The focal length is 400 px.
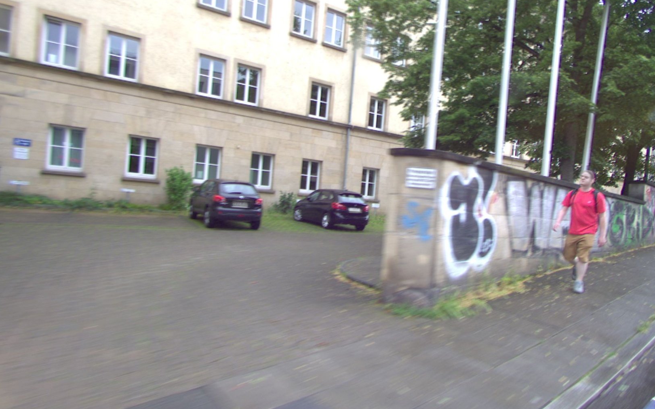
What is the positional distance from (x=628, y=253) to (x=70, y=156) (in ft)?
62.8

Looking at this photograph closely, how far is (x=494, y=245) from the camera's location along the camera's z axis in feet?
18.4

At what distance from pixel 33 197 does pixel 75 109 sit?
11.7 feet

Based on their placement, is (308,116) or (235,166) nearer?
(235,166)

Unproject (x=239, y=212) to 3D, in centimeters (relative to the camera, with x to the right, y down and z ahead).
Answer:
(-281, 26, 1298)

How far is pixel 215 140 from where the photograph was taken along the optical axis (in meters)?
18.3

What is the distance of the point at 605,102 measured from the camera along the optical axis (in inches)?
420

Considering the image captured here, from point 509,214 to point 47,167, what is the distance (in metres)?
16.8

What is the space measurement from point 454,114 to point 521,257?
20.2ft

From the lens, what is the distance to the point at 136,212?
15.6 m

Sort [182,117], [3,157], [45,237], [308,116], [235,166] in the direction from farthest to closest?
[308,116]
[235,166]
[182,117]
[3,157]
[45,237]

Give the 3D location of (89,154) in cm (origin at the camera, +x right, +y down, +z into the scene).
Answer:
(-937, -189, 1617)

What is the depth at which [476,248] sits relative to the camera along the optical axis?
5.32 metres

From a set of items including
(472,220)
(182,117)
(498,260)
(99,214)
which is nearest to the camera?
(472,220)

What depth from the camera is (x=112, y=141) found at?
16516 millimetres

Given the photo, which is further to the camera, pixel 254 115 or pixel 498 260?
pixel 254 115

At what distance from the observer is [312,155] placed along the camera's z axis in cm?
2068

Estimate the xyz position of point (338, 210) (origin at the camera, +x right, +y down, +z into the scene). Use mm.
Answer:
(445, 204, 15479)

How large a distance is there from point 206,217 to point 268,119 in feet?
25.0

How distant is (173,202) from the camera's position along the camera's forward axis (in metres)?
16.9

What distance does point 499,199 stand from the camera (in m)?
5.70

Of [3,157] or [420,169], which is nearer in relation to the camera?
[420,169]

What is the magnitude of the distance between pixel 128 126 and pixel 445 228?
51.2ft
